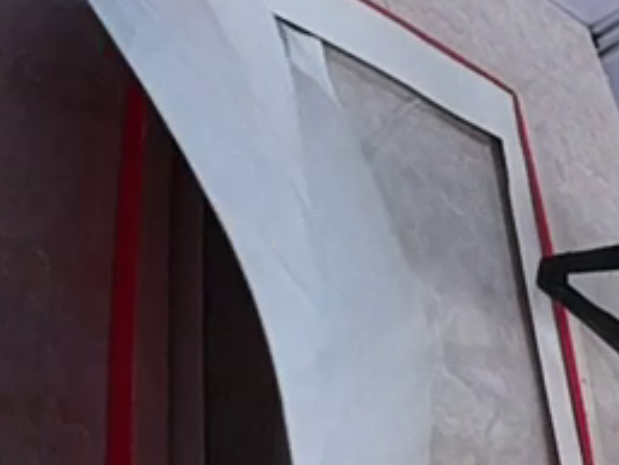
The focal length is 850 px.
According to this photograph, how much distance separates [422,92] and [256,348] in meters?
0.248

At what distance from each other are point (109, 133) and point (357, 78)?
0.644 ft

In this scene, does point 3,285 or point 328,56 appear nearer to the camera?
point 3,285

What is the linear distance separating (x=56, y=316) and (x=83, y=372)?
2.3 cm

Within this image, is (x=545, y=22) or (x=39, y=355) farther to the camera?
(x=545, y=22)

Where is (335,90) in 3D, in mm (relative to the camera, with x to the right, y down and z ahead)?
(16, -84, 498)

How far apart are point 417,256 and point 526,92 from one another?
0.906ft

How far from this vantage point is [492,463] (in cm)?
45.6

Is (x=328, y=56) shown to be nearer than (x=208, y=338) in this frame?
No

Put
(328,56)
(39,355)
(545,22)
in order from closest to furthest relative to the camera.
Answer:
(39,355)
(328,56)
(545,22)

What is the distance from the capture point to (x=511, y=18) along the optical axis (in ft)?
2.458

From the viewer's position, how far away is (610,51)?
96.1 centimetres

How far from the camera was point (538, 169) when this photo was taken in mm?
650

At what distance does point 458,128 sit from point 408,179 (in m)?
0.090

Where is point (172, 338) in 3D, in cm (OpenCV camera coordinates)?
(-5.5, 4.3, 34.0)

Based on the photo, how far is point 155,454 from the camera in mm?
308

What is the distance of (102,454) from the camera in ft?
1.000

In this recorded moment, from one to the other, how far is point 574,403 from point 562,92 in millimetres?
344

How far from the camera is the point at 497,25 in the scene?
2.366ft

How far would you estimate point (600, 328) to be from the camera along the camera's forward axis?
0.405 metres

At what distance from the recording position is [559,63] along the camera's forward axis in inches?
30.87

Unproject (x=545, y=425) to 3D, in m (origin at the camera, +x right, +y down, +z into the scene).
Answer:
(0.147, 0.120, 0.508)

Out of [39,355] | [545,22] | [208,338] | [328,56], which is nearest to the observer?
[39,355]
